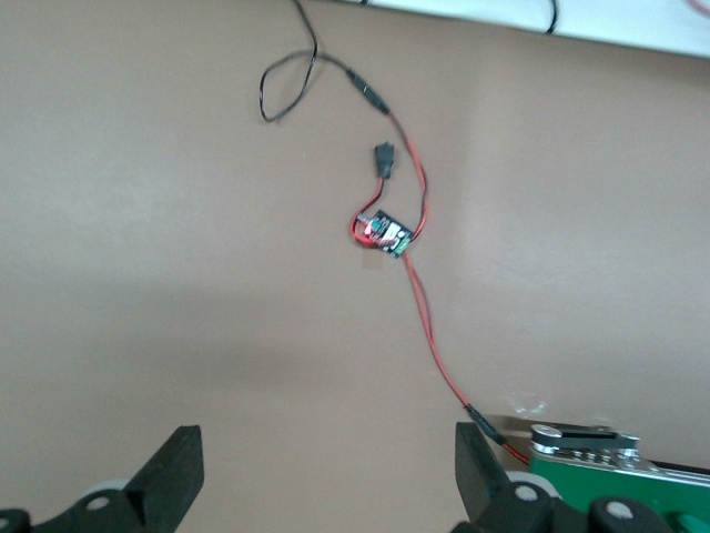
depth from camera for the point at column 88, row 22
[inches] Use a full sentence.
Seen from the camera, the point at column 88, row 22 lies at a depth of 19.2 inches.

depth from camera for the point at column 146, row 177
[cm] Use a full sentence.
Relative to the camera, the point at column 146, row 177 sits at a depth of 49.1 centimetres.

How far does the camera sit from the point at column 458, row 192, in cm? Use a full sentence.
Along the camera's viewing axis, the point at column 458, row 192 is 48.9 centimetres out.

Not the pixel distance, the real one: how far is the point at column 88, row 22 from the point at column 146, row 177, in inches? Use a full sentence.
Between the point at column 88, row 22 and the point at column 146, row 177, the distance is 7.4 inches.

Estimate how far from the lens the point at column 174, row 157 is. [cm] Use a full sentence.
Along the camera's viewing axis, the point at column 174, row 157 is 49.1 centimetres out.

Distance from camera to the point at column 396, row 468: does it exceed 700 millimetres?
no

